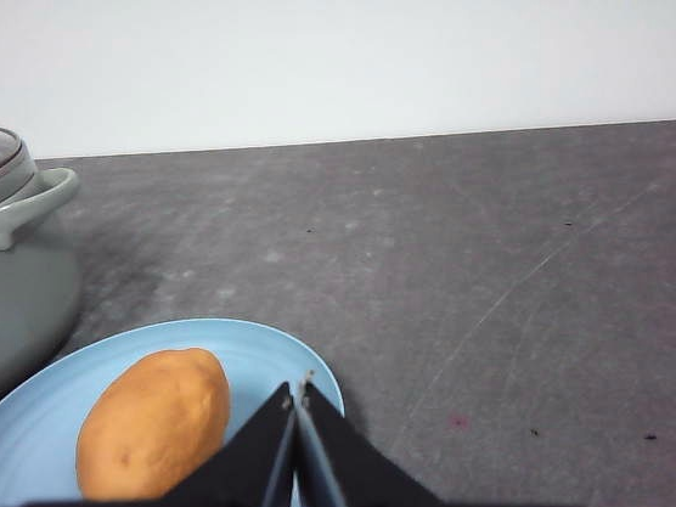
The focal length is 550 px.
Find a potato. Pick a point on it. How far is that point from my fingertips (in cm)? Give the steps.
Where the fingertips would meet: at (296, 395), depth ≈ 13.4 cm
Potato: at (156, 420), depth ≈ 24.1 cm
Forward = object depth - fingertip depth = 24.1 - 13.4 = 10.7 cm
Right of the fingertips ≈ -6.2 cm
Down from the fingertips ≈ 3.1 cm
Total distance = √(forward² + right² + down²) = √(10.7² + (-6.2)² + 3.1²) = 12.7 cm
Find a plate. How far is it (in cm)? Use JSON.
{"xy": [21, 439], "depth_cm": 30.6}
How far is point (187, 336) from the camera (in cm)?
36.2
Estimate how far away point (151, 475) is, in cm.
23.1
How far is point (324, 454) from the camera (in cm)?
9.3
